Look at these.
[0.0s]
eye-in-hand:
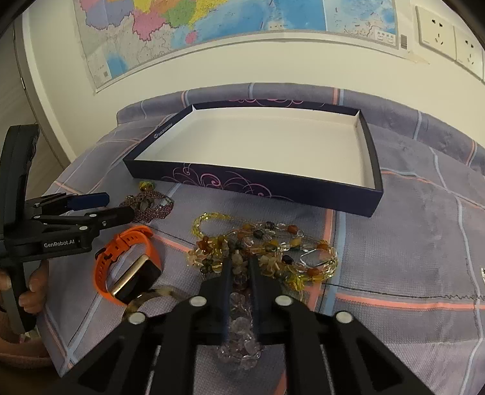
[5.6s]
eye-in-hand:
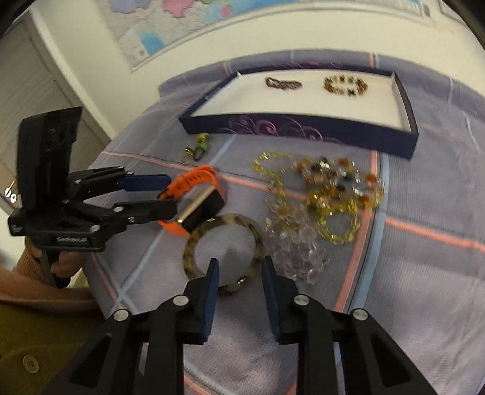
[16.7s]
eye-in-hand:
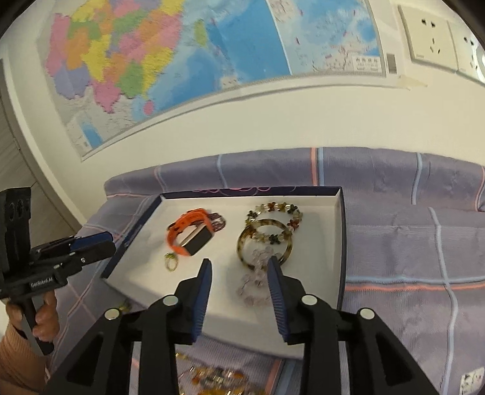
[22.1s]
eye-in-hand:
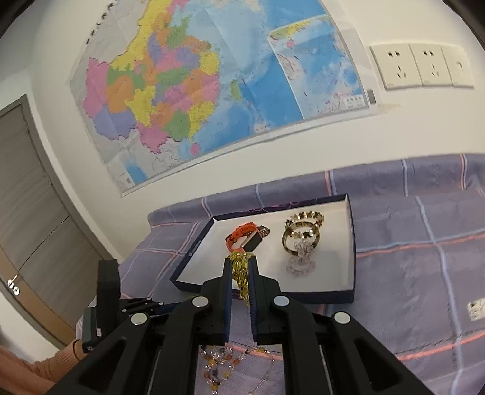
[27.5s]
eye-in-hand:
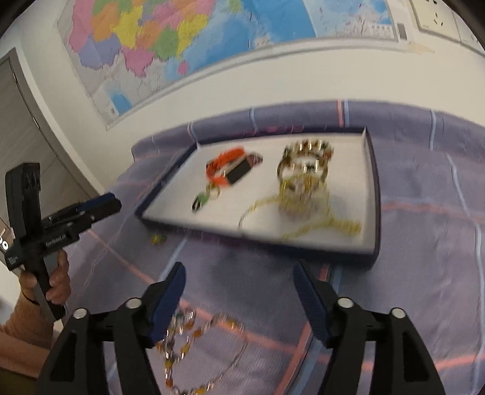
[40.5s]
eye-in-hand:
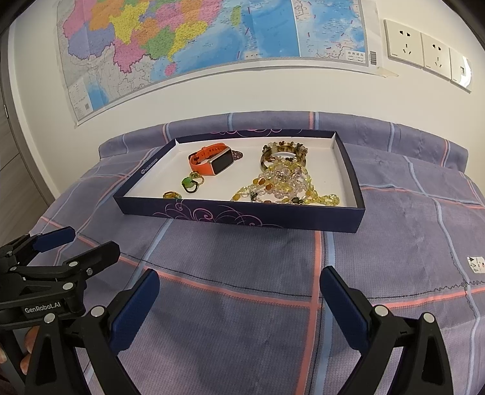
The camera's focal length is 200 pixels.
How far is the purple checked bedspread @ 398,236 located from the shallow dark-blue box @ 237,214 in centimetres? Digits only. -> 16.7
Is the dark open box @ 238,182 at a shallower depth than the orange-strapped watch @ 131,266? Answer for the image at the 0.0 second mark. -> no
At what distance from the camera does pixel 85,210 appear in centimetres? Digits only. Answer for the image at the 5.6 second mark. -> 12.0
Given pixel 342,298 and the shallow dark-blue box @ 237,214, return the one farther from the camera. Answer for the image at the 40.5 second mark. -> shallow dark-blue box @ 237,214
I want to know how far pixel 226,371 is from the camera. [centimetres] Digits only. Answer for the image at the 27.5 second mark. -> 10.6
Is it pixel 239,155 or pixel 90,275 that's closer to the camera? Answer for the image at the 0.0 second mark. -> pixel 90,275
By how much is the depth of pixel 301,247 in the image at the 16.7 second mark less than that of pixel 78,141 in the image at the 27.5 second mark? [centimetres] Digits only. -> 68.0
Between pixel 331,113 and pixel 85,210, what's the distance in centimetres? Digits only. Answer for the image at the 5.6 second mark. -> 27.1
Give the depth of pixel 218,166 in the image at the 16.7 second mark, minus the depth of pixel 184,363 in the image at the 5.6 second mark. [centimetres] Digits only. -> 25.4
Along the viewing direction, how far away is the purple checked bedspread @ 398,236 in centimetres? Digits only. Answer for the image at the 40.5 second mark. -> 14.9
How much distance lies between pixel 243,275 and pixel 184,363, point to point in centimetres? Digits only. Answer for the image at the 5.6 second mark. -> 7.7
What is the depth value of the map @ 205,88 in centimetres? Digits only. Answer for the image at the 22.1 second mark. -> 38.3
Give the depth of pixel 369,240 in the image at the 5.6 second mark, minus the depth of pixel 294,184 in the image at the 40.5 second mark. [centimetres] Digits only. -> -10.7
